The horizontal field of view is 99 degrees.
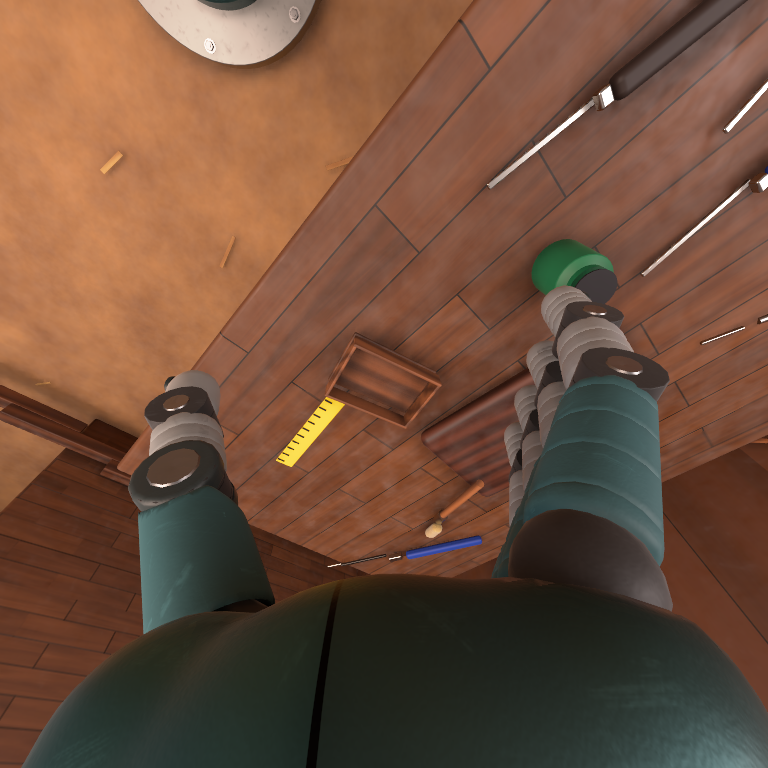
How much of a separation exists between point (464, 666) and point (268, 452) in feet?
2.169

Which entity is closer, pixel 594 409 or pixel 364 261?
pixel 594 409

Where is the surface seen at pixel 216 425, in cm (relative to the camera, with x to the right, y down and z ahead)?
(-6.0, 1.5, 11.7)

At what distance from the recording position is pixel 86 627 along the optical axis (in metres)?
1.089

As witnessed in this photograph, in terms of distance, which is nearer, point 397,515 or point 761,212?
point 761,212

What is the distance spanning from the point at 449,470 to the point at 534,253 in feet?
1.444

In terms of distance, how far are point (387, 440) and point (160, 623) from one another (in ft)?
1.874

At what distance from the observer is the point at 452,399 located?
0.574 metres

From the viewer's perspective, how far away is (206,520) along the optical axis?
79mm

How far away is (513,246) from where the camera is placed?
0.427 m

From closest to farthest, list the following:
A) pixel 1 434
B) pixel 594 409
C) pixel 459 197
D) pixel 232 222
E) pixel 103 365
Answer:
pixel 594 409, pixel 459 197, pixel 232 222, pixel 103 365, pixel 1 434

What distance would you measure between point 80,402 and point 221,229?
1071 mm

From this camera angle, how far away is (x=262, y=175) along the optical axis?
0.974 metres

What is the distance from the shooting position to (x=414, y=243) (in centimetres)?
42.0

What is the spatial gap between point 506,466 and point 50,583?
1511 millimetres

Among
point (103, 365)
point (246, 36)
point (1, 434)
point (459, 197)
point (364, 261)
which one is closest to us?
point (459, 197)

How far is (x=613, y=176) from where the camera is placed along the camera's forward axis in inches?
15.13

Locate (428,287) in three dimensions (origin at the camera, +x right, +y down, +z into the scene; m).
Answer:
(0.062, -0.134, 0.455)

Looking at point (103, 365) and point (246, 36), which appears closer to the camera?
point (246, 36)

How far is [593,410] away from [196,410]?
0.118 meters

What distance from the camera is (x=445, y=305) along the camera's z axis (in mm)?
471

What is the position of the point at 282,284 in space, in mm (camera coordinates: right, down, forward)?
(-138, -135, 446)

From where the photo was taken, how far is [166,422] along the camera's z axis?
0.109 metres
